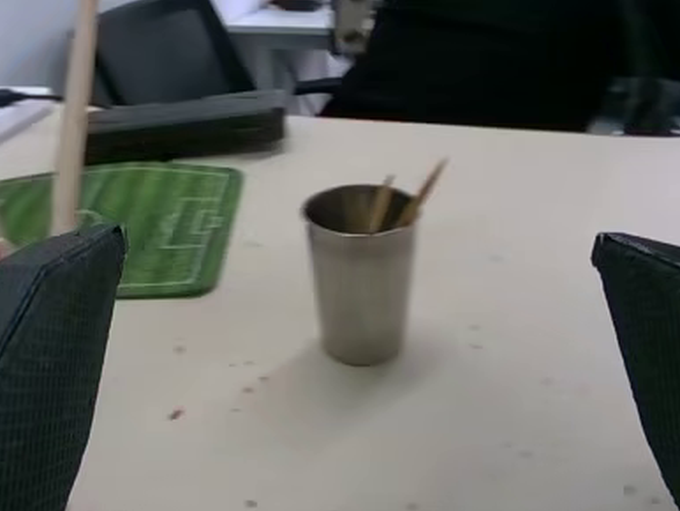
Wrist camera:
Now find how far pixel (81,51) is from the cup near (362,272). I need it in mm. Roughly is fine. Return JSON. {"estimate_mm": 204}
Need the closer of pixel (0,363) and pixel (342,365) to the camera. Return JSON. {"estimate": "pixel (0,363)"}
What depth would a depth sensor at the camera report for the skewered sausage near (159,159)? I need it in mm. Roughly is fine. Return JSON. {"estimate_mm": null}
Give me the range from the camera to pixel (22,180). I need it in mm. Roughly is fine. Return JSON. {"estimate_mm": 608}
Which of the wooden skewer near (80,69) and pixel (215,214) is the camera farther from? Return JSON. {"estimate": "pixel (215,214)"}
